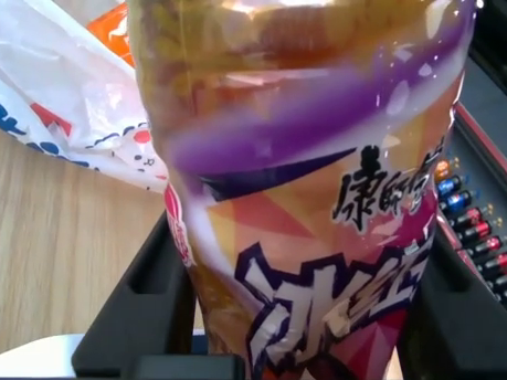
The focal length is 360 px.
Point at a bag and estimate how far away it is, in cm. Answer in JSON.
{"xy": [2, 53], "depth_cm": 16.6}
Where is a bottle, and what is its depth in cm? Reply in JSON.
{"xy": [299, 90], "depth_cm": 5.3}
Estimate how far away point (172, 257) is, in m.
0.088
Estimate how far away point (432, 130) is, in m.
0.061
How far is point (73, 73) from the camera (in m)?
0.186
